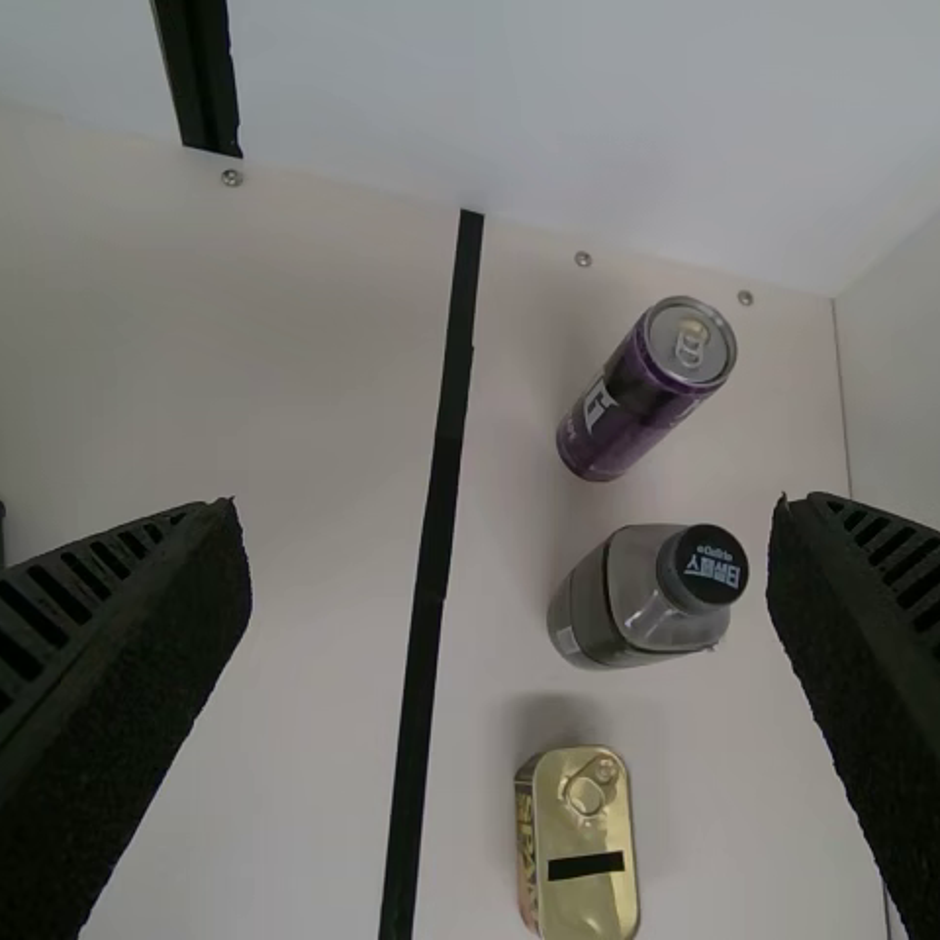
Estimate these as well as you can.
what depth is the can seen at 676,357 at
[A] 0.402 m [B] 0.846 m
[A] 0.402 m
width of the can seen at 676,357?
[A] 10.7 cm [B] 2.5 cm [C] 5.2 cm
[C] 5.2 cm
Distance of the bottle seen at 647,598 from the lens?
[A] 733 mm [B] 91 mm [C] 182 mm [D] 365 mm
[D] 365 mm
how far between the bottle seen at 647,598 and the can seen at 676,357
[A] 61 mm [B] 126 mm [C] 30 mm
[B] 126 mm
